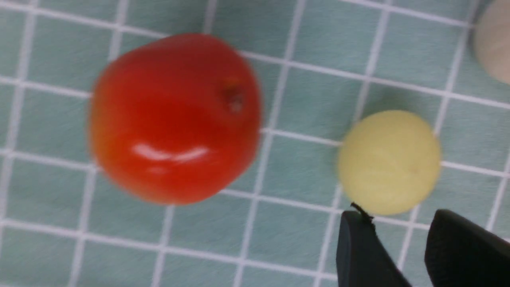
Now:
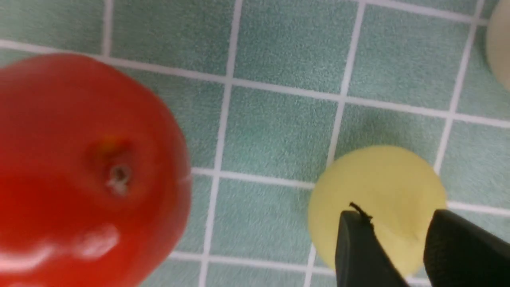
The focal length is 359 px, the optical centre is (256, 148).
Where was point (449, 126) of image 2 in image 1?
[446, 102]
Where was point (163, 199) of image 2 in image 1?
[254, 123]
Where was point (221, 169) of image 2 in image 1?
[275, 128]
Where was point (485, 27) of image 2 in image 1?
[473, 30]
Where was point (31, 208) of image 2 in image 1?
[192, 112]
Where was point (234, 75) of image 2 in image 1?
[291, 59]
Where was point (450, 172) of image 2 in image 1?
[447, 137]
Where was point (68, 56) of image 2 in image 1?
[199, 36]
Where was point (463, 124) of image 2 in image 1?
[457, 101]
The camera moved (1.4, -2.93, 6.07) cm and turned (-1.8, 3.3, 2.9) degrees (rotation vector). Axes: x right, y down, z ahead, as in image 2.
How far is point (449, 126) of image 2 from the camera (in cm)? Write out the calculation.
In image 1: (446, 102)
Lens distortion: small
With the camera's turn undone = (446, 102) rotated by (1.8, -3.3, -2.9) degrees = (418, 83)
Disparity in y = 83 - 126 = -43 px
Pixels from centre = 83 - 148 = -65 px
Depth = (focal length · move down - pixels from centre · move ahead) / disparity = (359 · (-2.93) - (-65) · 6.07) / (-43) = (-1051.87 - (-394.55)) / (-43) = -657.32 / (-43) = 15.3 cm
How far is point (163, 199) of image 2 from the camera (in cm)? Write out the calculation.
In image 1: (254, 123)
Lens distortion: small
With the camera's turn undone = (254, 123) rotated by (1.8, -3.3, -2.9) degrees = (232, 112)
Disparity in y = 112 - 199 = -87 px
Pixels from centre = 112 - 148 = -36 px
Depth = (focal length · move down - pixels from centre · move ahead) / disparity = (359 · (-2.93) - (-36) · 6.07) / (-87) = (-1051.87 - (-218.52)) / (-87) = -833.35 / (-87) = 9.6 cm
